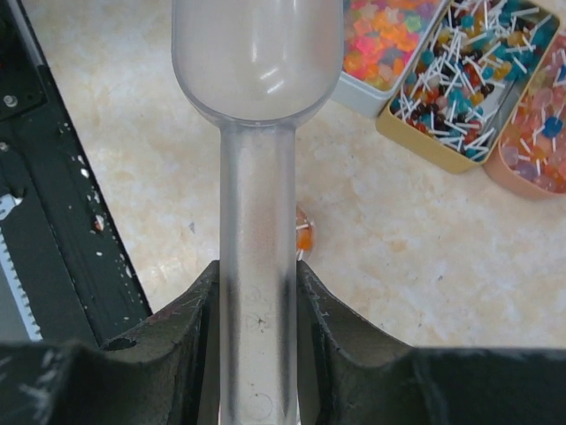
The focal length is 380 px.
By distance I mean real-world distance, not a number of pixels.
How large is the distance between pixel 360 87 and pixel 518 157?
185mm

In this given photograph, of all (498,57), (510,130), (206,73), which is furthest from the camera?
(498,57)

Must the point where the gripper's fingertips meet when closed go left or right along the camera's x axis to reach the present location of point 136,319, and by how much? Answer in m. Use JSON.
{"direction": "left", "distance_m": 0.153}

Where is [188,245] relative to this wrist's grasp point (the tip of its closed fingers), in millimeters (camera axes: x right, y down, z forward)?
(-98, 16, 278)

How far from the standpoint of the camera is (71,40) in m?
0.454

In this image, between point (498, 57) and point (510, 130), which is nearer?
point (510, 130)

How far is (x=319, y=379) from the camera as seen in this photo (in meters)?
0.068

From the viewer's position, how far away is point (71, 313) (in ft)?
1.338

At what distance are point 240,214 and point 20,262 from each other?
16.05 inches

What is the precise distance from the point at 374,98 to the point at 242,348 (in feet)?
1.121

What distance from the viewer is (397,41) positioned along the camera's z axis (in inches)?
17.40

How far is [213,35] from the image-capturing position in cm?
11.7

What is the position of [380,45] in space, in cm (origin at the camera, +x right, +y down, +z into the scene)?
(11.2, -19.1, 44.2)

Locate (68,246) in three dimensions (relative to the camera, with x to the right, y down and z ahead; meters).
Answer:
(-0.241, 0.038, 0.420)

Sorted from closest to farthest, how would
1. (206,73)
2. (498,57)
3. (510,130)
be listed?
(206,73) → (510,130) → (498,57)

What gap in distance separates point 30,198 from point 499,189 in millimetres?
532

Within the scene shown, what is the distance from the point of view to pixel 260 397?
11.7cm

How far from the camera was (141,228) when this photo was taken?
16.84 inches

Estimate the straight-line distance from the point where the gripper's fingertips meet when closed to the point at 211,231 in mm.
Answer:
289

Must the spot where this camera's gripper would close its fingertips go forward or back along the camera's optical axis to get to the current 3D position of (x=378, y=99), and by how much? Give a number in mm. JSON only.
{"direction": "forward", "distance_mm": 247}

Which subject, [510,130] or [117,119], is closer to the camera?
[510,130]

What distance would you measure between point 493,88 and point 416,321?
10.87 inches

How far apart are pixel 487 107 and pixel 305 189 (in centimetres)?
22.5

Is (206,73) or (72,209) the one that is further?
(72,209)

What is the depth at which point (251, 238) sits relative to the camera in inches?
4.76

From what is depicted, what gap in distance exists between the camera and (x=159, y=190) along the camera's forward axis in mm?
433

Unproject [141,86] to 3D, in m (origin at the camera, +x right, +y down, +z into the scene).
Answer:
(-0.169, -0.150, 0.448)
